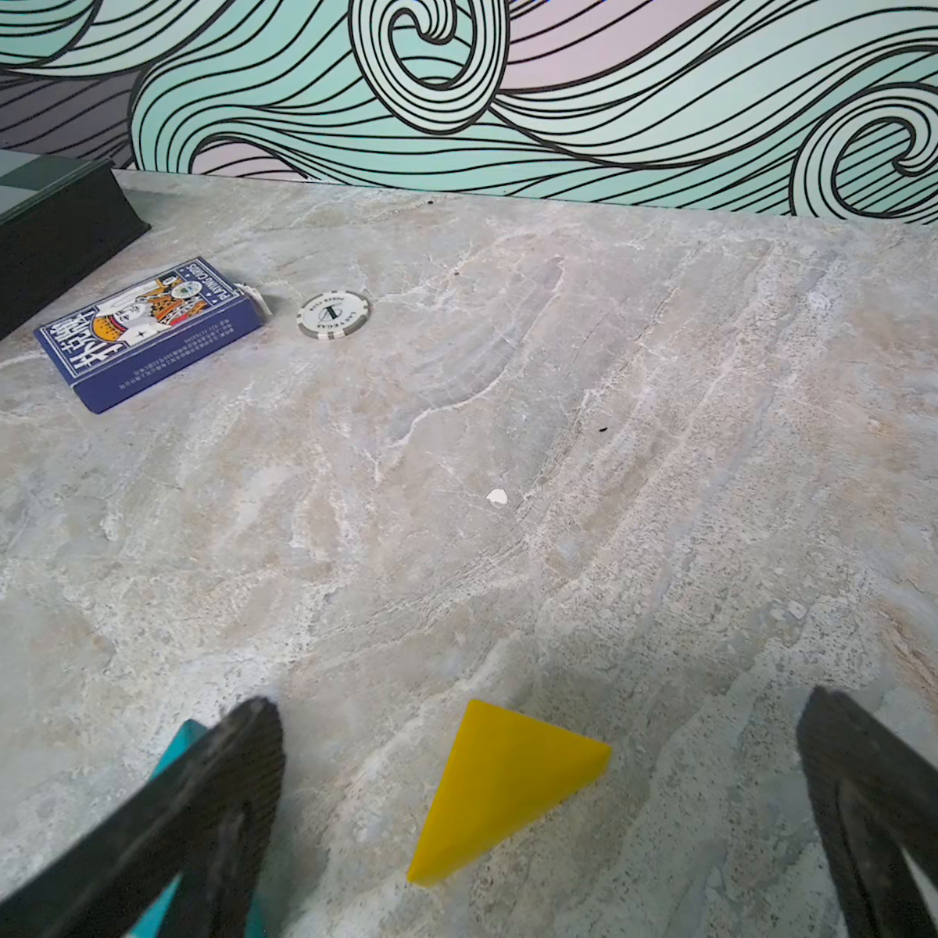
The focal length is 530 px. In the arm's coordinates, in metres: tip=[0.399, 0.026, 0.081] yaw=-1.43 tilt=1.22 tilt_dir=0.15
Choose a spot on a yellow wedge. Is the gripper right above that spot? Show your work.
Yellow wedge: at (502, 786)
Going straight down, the gripper lands at: (537, 848)
Gap right in the picture ~ -0.009 m
Gap up in the picture ~ 0.010 m
Picture right, in the arm's axes = (cos(yaw), sin(yaw)) = (cos(-1.43), sin(-1.43)) = (0.140, -0.990)
Picture up, in the arm's axes = (-sin(yaw), cos(yaw)) = (0.990, 0.140)
Move = gap right * picture right + gap up * picture up = -0.009 * (0.140, -0.990) + 0.010 * (0.990, 0.140) = (0.009, 0.010) m
Target = tip + move = (0.399, 0.026) + (0.009, 0.010) = (0.408, 0.036) m
Distance to move = sqrt(0.009**2 + 0.010**2) = 0.013 m
Lined up (within 0.02 m)? 0.013 < 0.02, so yes
